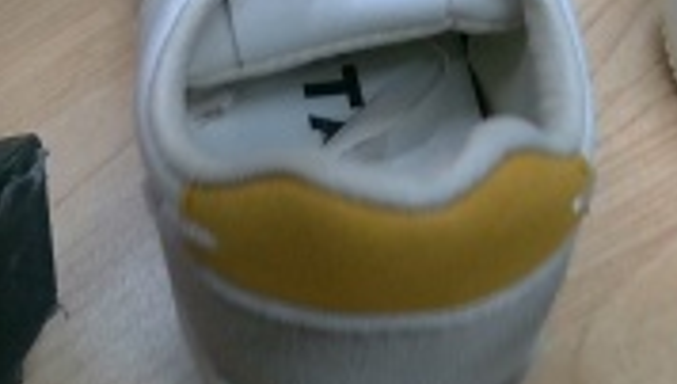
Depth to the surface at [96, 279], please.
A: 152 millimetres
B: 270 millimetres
A
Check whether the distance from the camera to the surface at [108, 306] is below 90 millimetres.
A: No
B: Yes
A
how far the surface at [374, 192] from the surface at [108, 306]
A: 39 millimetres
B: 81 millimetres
B
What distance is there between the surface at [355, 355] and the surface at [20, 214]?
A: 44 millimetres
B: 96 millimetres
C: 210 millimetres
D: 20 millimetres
A
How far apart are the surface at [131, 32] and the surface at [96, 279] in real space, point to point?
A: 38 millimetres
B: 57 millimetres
B
